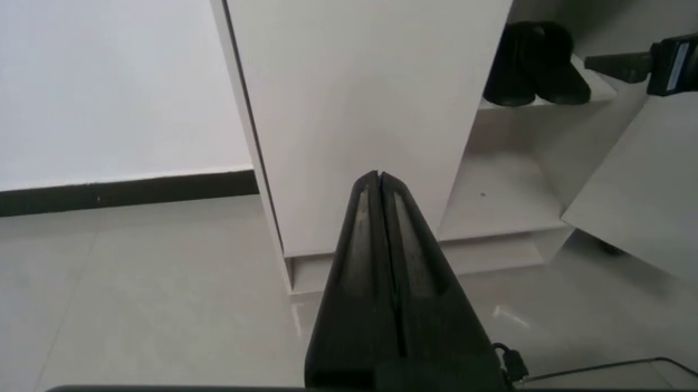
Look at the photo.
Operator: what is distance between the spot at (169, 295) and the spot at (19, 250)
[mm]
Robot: 293 mm.
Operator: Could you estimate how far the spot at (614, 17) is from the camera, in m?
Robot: 0.433 m.
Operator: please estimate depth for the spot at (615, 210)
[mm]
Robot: 472 mm.
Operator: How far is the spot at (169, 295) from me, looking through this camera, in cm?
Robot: 59.1 cm.
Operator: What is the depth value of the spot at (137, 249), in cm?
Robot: 63.6 cm.
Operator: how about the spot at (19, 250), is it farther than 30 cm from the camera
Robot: Yes.
